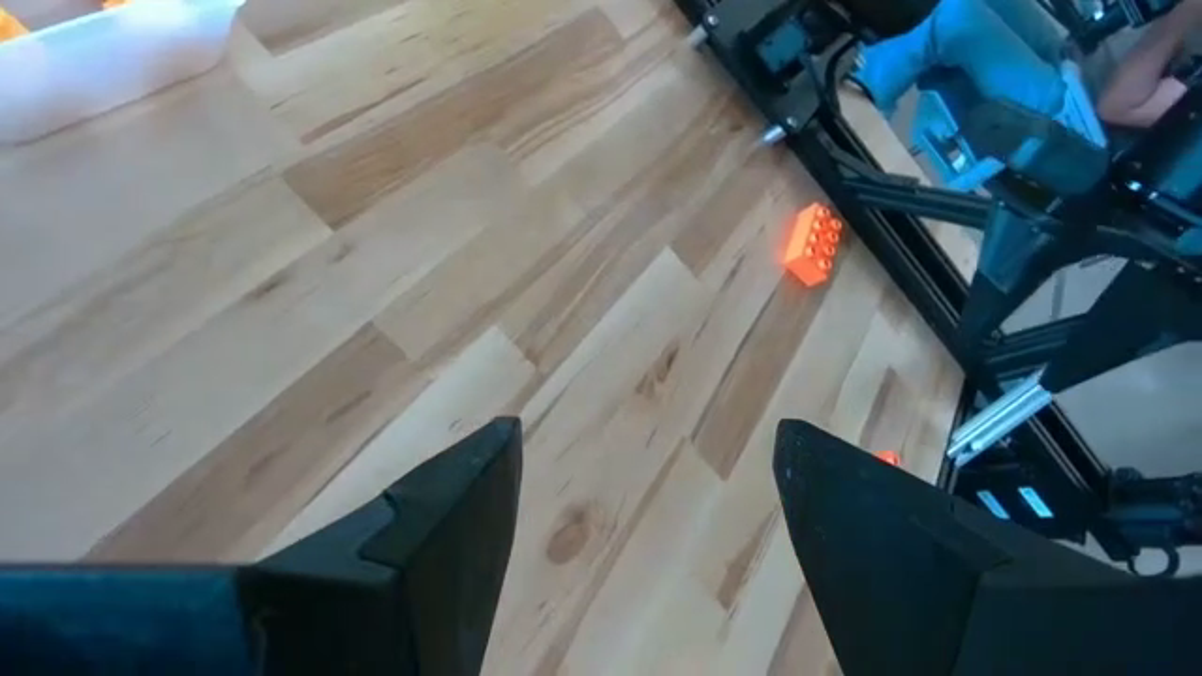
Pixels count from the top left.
Input: depth of the orange block located at (816, 235)
Give it in cm. Leave out the unit.
Output: 49.1
Input: The orange block located at (816, 235): how wide, in cm? Leave out the unit.
Output: 4.0
